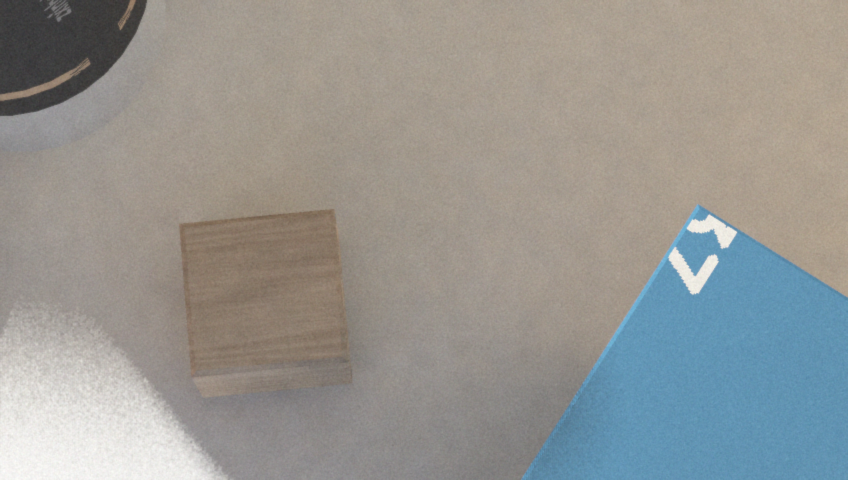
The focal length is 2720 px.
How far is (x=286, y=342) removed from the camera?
0.682 m

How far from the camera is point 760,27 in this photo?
73.8 centimetres

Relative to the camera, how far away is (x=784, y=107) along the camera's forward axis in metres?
0.734

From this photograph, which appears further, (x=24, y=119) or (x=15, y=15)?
(x=24, y=119)

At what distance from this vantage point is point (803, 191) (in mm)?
729

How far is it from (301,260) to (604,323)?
0.291ft

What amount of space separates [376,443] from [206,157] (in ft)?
0.295

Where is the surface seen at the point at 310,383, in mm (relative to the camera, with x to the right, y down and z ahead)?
(-30, 37, 711)

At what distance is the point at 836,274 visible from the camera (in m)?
0.725

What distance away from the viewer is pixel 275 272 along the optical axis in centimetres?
68.5

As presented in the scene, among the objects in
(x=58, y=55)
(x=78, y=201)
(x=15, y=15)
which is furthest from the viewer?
(x=78, y=201)

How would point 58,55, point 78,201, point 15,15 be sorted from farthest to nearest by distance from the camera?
point 78,201 → point 58,55 → point 15,15

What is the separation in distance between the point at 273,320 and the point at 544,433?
8.3cm

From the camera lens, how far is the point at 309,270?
2.248ft

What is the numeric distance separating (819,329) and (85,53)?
226 millimetres

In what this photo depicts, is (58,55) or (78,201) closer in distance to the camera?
(58,55)

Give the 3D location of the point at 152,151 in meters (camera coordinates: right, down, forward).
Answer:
(-0.073, -0.024, 0.732)

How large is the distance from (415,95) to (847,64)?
11.7 centimetres

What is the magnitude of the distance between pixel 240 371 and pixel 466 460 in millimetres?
71

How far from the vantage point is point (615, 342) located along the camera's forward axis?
1.708ft

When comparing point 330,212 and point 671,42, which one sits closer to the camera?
point 330,212

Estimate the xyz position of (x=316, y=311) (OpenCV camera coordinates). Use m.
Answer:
(-0.027, 0.018, 0.683)

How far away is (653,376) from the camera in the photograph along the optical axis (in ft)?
1.704
